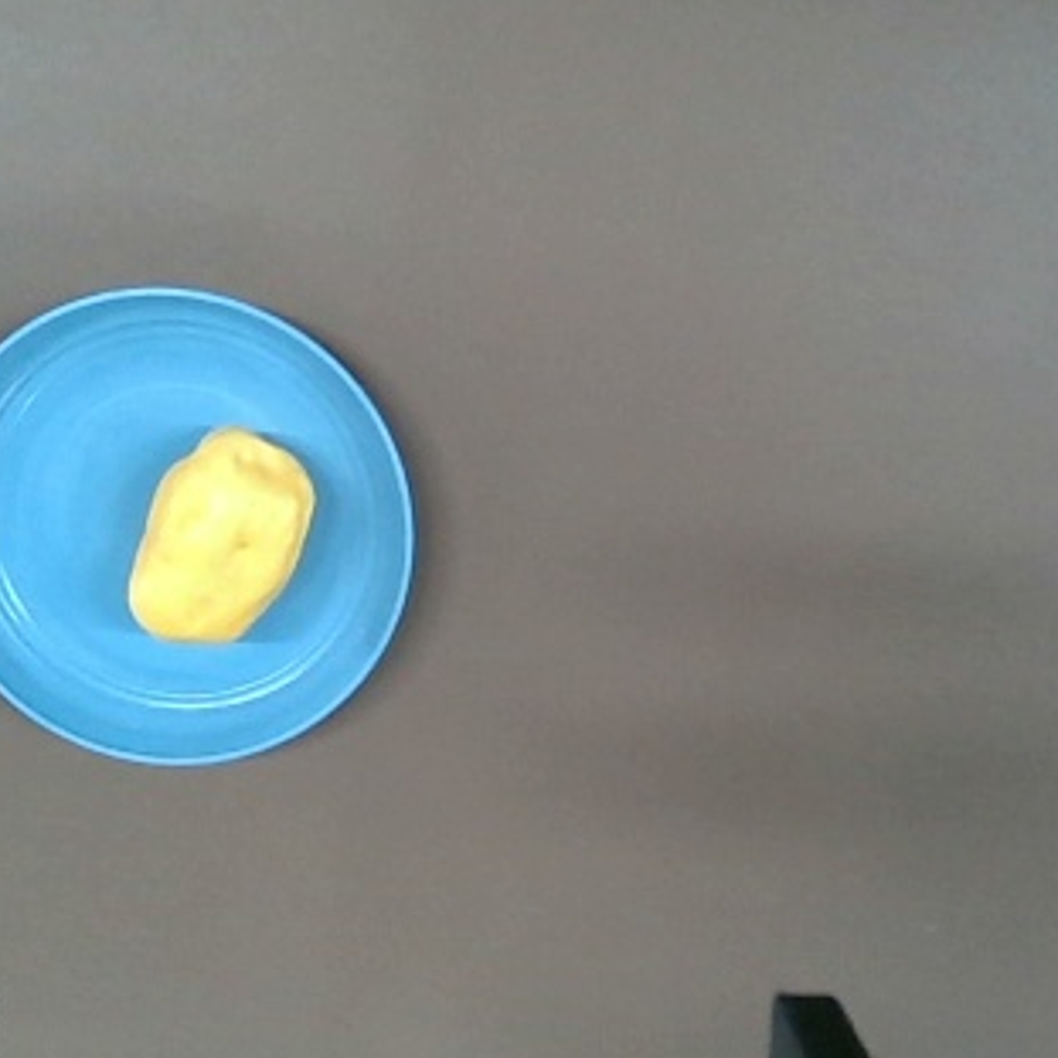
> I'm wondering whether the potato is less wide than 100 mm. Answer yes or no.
yes
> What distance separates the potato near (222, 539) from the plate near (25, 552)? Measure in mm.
105
